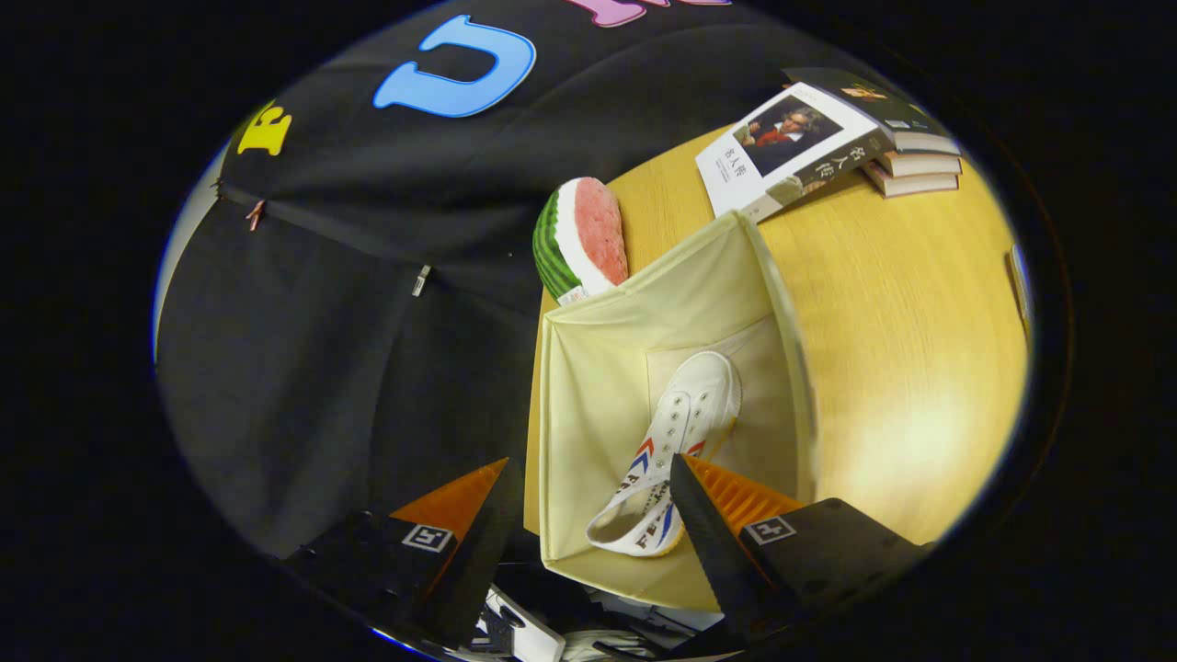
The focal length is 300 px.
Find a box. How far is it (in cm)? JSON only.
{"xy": [588, 369], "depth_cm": 30.3}
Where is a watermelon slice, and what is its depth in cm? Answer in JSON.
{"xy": [581, 237], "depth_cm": 40.3}
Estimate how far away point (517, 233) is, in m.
0.83
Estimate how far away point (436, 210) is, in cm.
69.9
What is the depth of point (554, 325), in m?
0.28
